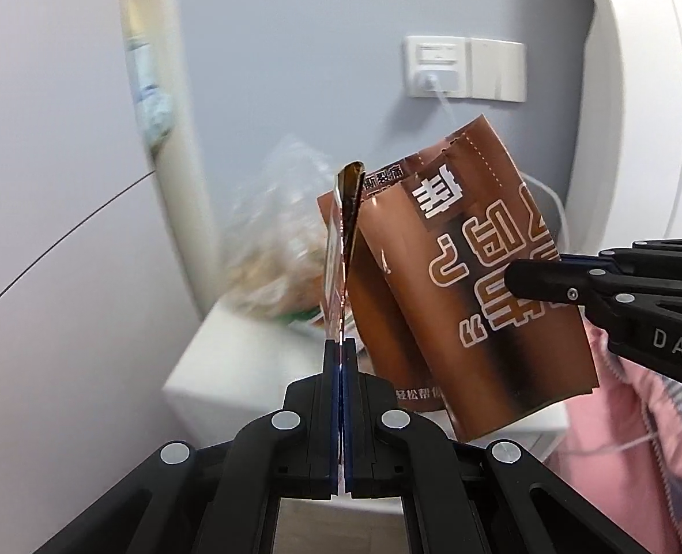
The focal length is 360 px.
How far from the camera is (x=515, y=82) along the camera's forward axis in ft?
1.332

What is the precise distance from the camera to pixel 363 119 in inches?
19.00

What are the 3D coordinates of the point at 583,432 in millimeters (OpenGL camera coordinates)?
(256, -167, -287)

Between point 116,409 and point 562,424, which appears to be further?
point 116,409

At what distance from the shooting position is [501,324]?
17.2 cm

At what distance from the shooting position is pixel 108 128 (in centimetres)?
36.7

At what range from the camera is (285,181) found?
35.4 cm

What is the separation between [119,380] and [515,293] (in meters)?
0.482

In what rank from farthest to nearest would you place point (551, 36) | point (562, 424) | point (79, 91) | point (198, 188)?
point (198, 188)
point (551, 36)
point (79, 91)
point (562, 424)

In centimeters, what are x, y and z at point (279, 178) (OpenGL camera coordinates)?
(-6.5, 10.3, -36.1)

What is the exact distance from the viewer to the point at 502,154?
15.7cm

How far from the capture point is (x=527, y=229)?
0.156 metres

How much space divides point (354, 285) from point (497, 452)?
0.492 ft

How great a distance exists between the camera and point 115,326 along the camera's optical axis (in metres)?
0.410

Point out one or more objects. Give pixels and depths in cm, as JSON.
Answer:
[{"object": "brown packet", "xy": [462, 290], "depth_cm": 18.0}, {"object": "white bedside table", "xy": [203, 366], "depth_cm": 34.2}]

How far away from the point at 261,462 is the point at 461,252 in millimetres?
148

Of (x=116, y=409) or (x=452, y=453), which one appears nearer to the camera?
(x=452, y=453)

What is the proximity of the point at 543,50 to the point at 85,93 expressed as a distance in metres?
0.619
